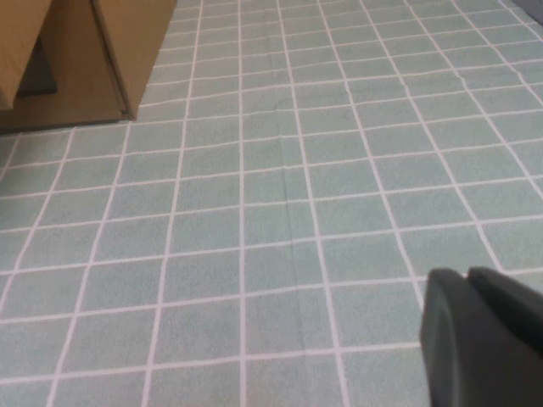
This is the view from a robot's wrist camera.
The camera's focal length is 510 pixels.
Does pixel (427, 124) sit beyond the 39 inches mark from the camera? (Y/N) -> N
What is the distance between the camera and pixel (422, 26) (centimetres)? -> 55.6 centimetres
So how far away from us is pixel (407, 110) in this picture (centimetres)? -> 43.1 centimetres
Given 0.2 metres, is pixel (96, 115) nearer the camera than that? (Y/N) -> N
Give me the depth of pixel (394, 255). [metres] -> 0.307 metres
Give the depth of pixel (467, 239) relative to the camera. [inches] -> 12.3 inches
